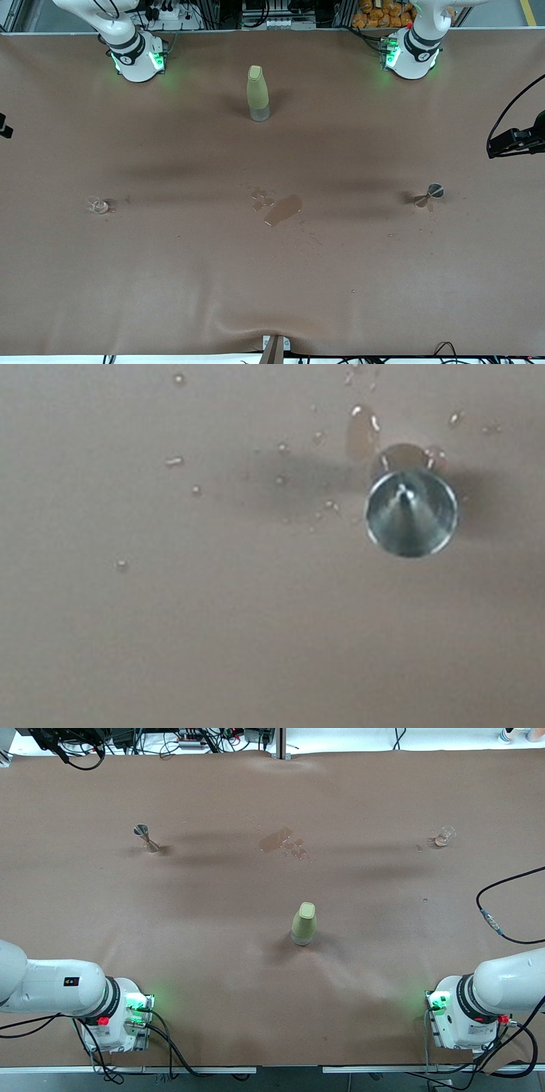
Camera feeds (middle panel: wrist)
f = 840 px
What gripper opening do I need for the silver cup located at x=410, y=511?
1.9 inches.
